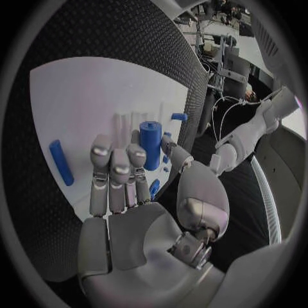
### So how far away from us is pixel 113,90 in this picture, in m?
0.11

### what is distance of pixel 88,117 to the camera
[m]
0.09

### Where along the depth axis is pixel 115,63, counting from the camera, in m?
0.09

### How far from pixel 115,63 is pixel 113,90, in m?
0.03

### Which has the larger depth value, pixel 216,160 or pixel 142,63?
pixel 216,160

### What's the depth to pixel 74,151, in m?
0.09

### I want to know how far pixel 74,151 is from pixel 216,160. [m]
0.39

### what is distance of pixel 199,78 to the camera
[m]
0.33

